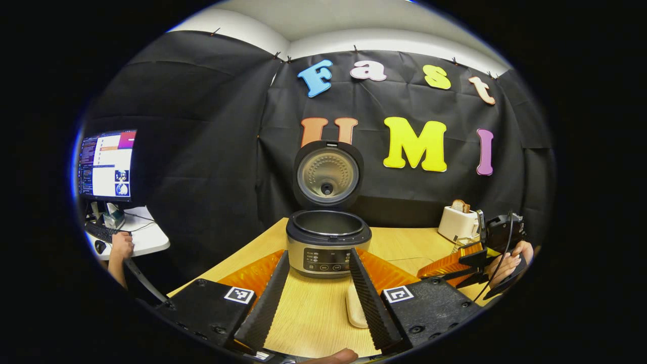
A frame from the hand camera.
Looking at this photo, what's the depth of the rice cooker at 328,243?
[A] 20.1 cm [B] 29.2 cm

[B]

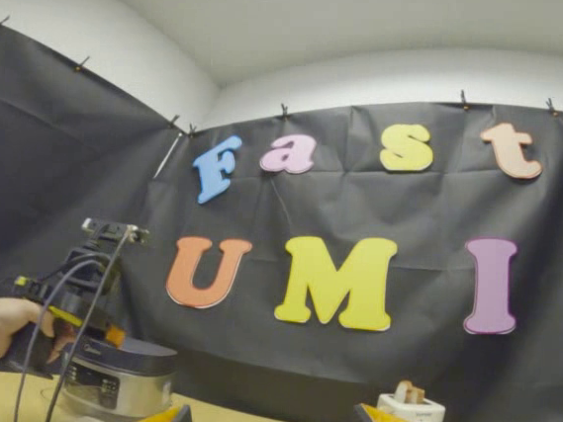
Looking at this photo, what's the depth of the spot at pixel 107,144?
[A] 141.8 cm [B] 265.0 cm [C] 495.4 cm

[A]

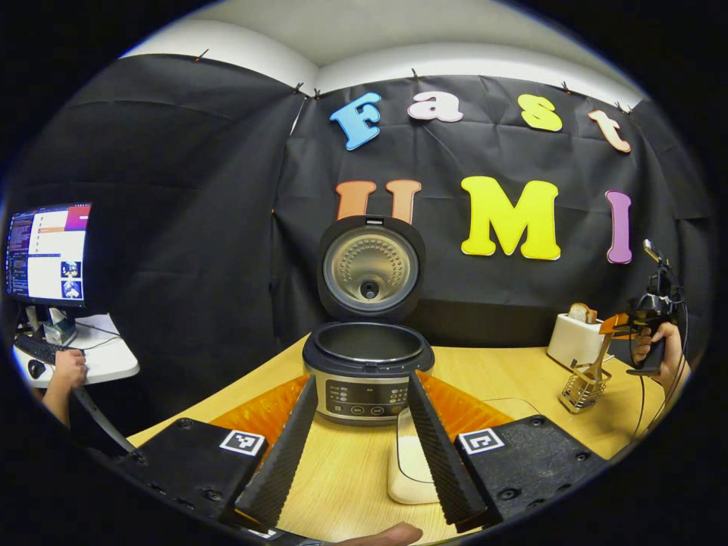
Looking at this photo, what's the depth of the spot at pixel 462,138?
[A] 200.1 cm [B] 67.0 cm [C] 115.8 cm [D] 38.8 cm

[B]

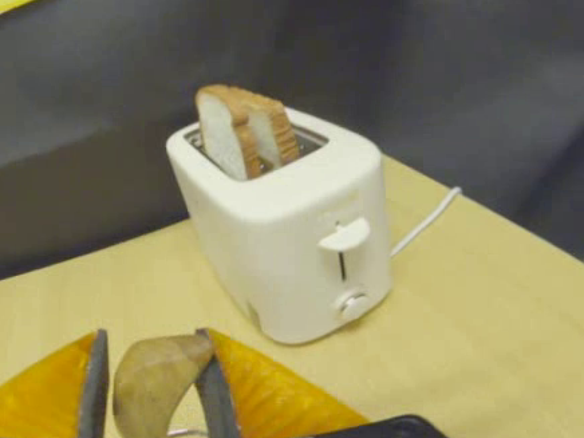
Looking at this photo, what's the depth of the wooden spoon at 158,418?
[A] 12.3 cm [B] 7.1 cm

[A]

